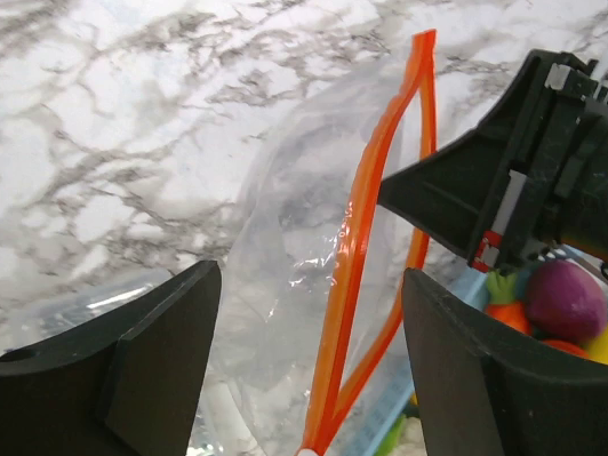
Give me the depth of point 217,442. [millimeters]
414 millimeters.
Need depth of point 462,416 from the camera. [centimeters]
8.2 centimeters.
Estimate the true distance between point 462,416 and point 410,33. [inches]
19.5 inches.
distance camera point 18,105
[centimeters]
46.0 centimeters.
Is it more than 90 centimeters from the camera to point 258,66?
Nope.
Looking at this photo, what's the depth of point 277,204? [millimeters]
456 millimeters.
